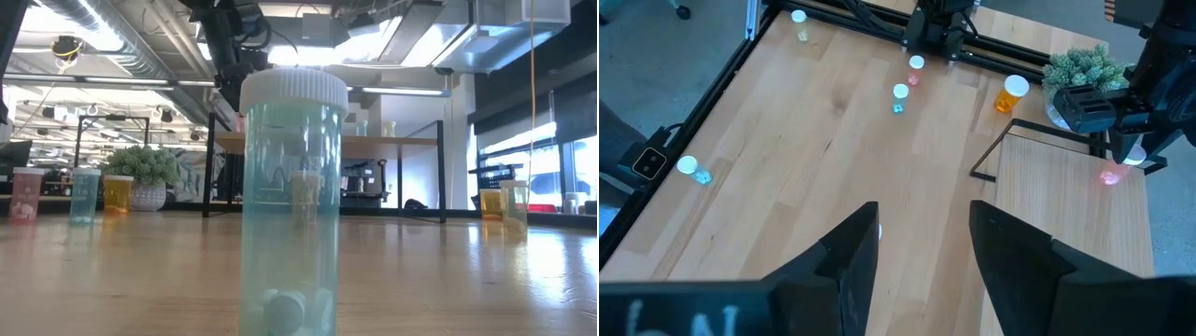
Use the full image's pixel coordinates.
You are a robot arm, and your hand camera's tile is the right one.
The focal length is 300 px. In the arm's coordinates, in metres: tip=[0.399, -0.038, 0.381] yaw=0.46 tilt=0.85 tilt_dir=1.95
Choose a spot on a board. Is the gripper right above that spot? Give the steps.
Board: pixel (1066, 186)
Going straight down, the gripper lands at: (878, 300)
Offset right in the image ≈ 0.231 m
Offset up in the image ≈ 0.123 m
Image right, in the arm's axes = (cos(yaw), sin(yaw)) = (cos(0.46), sin(0.46)) = (0.896, 0.444)
Image up, in the arm's axes = (-sin(yaw), cos(yaw)) = (-0.444, 0.896)
Move = offset right · image right + offset up · image up = 0.231 · (0.896, 0.444) + 0.123 · (-0.444, 0.896) = (0.152, 0.213) m
Target = tip + move = (0.399, -0.038) + (0.152, 0.213) = (0.551, 0.175) m
Length of the move = √(0.152² + 0.213²) = 0.262 m
Lined up (within 0.02 m)? 0.262 ≥ 0.02, so no
